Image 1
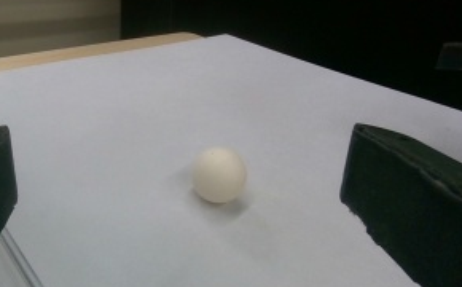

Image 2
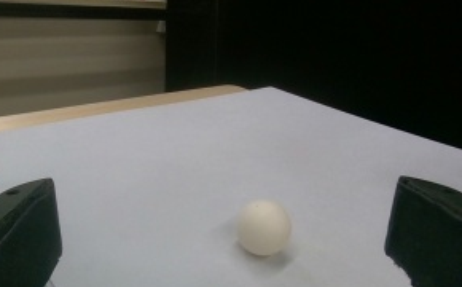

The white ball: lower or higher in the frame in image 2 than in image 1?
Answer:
lower
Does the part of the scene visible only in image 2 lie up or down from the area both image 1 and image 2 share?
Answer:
up
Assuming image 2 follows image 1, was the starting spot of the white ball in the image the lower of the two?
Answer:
no
